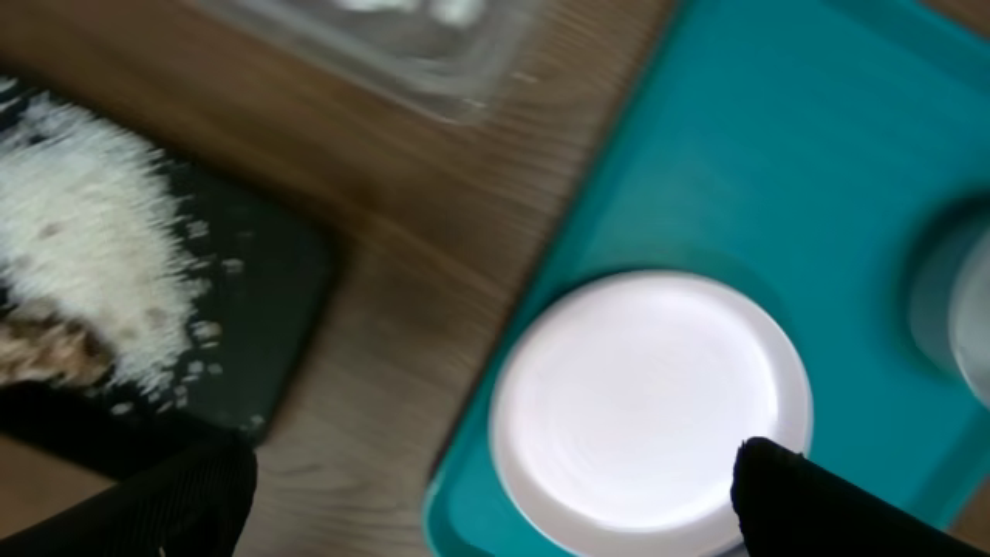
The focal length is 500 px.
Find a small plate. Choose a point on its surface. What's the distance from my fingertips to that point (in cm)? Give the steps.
Where the fingertips would meet: at (491, 458), depth ≈ 9.5 cm
Small plate: at (655, 372), depth ≈ 30.8 cm
Ahead = object depth − fingertip depth = 30.8 − 9.5 = 21.3 cm
Right of the fingertips ≈ 9.8 cm
Down from the fingertips ≈ 2.2 cm
Straight-line distance = √(ahead² + right² + down²) = √(21.3² + 9.8² + 2.2²) = 23.5 cm
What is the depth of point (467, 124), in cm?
28.5
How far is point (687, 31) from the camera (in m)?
0.270
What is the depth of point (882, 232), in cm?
29.3
